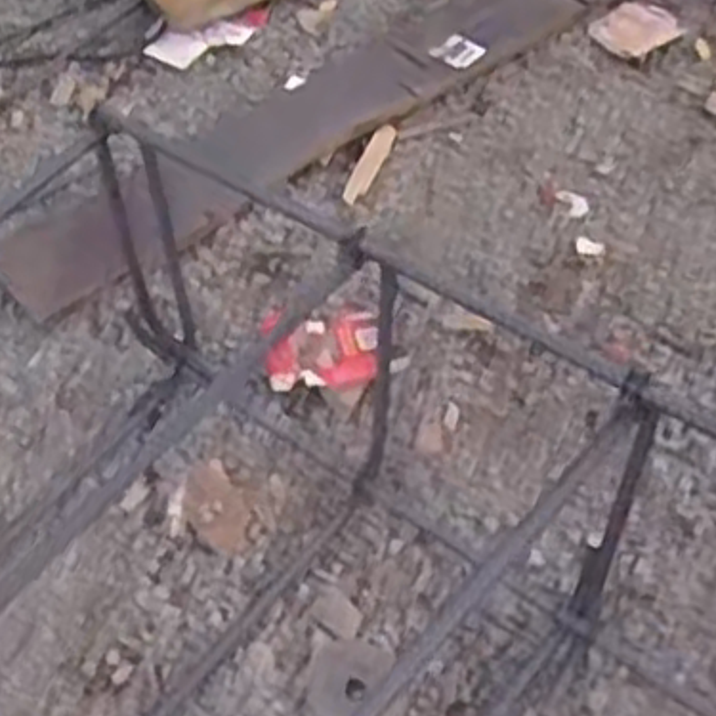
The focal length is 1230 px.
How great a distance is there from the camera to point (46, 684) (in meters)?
0.823

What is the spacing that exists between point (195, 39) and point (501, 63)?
307mm

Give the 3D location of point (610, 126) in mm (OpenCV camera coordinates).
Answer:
(241, -223, 1197)

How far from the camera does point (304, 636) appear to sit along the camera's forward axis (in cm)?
84.2

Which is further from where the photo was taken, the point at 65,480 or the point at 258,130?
the point at 258,130

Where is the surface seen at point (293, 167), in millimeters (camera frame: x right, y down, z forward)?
(-61, -180, 1155)

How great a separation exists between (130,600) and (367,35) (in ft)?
2.111

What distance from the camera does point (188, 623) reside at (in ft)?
2.788

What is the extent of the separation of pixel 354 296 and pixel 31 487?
293mm

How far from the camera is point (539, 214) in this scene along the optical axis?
111.3cm

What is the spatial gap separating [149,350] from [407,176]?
30.4 centimetres

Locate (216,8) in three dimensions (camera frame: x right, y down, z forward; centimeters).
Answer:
(-14.4, -35.8, 123.0)

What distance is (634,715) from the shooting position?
821mm

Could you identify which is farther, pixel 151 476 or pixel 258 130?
pixel 258 130

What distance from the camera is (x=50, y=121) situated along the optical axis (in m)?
1.150

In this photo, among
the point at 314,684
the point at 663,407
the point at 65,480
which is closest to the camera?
the point at 663,407

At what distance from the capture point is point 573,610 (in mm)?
843

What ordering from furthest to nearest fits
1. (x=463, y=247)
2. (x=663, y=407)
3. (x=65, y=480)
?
(x=463, y=247)
(x=65, y=480)
(x=663, y=407)

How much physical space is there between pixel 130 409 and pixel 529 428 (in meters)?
0.306

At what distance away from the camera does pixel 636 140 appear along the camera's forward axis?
119.0 centimetres

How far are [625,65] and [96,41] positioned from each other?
534 millimetres

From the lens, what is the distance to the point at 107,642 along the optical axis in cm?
84.4

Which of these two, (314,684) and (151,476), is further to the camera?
(151,476)
